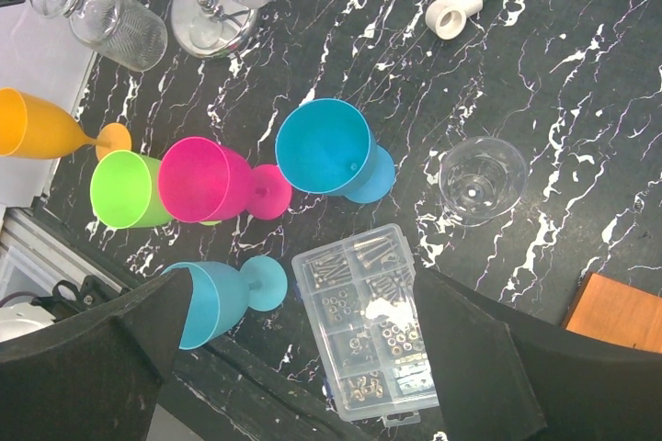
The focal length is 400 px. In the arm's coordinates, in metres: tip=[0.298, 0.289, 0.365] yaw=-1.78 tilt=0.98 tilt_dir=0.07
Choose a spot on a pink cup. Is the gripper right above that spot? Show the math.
Pink cup: at (212, 187)
Where the gripper would land: (407, 254)
Offset right in the image ≈ -0.212 m
Offset up in the image ≈ 0.078 m
Image right, in the arm's axes = (cos(yaw), sin(yaw)) = (cos(-1.78), sin(-1.78)) = (-0.208, -0.978)
Image up, in the arm's axes = (-sin(yaw), cos(yaw)) = (0.978, -0.208)
Move = offset right × image right + offset up × image up = -0.212 × (-0.208, -0.978) + 0.078 × (0.978, -0.208) = (0.120, 0.191) m
Goal = tip + move = (0.298, 0.289) + (0.120, 0.191) = (0.418, 0.480) m
Length of the move = √(0.120² + 0.191²) = 0.226 m
Lined up (within 0.02 m)? 0.226 ≥ 0.02, so no
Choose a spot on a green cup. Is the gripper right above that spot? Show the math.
Green cup: at (129, 207)
Where the gripper would land: (407, 254)
Offset right in the image ≈ -0.293 m
Offset up in the image ≈ 0.055 m
Image right, in the arm's axes = (cos(yaw), sin(yaw)) = (cos(-1.78), sin(-1.78)) = (-0.208, -0.978)
Image up, in the arm's axes = (-sin(yaw), cos(yaw)) = (0.978, -0.208)
Move = offset right × image right + offset up × image up = -0.293 × (-0.208, -0.978) + 0.055 × (0.978, -0.208) = (0.115, 0.275) m
Goal = tip + move = (0.298, 0.289) + (0.115, 0.275) = (0.413, 0.564) m
Length of the move = √(0.115² + 0.275²) = 0.298 m
Lined up (within 0.02 m)? 0.298 ≥ 0.02, so no
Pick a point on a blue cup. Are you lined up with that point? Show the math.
Blue cup: at (334, 163)
Where the gripper would land: (407, 254)
Offset right in the image ≈ -0.073 m
Offset up in the image ≈ 0.101 m
Image right, in the arm's axes = (cos(yaw), sin(yaw)) = (cos(-1.78), sin(-1.78)) = (-0.208, -0.978)
Image up, in the arm's axes = (-sin(yaw), cos(yaw)) = (0.978, -0.208)
Move = offset right × image right + offset up × image up = -0.073 × (-0.208, -0.978) + 0.101 × (0.978, -0.208) = (0.114, 0.050) m
Goal = tip + move = (0.298, 0.289) + (0.114, 0.050) = (0.412, 0.339) m
Length of the move = √(0.114² + 0.050²) = 0.124 m
Lined up (within 0.02 m)? 0.124 ≥ 0.02, so no
